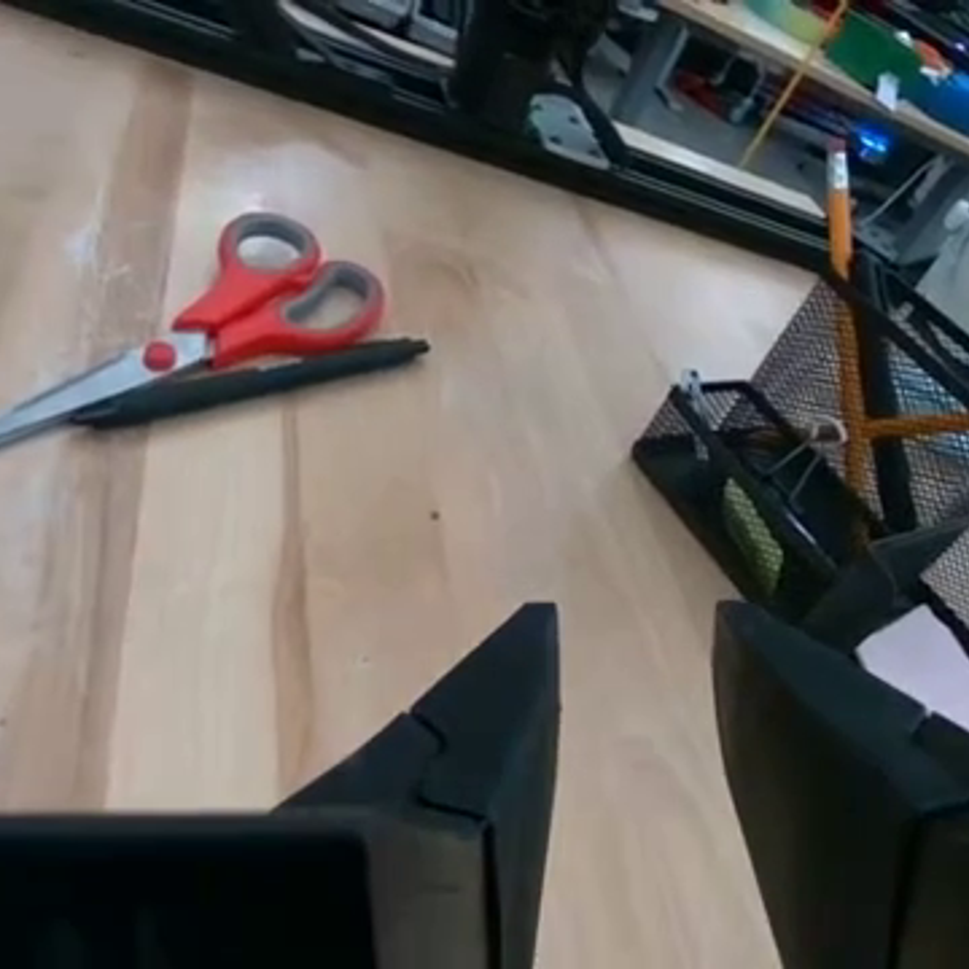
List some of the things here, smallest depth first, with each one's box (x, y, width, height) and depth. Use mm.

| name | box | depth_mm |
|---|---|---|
| black pen | [70, 339, 358, 92] | 279 |
| orange pencil | [826, 137, 43, 407] | 347 |

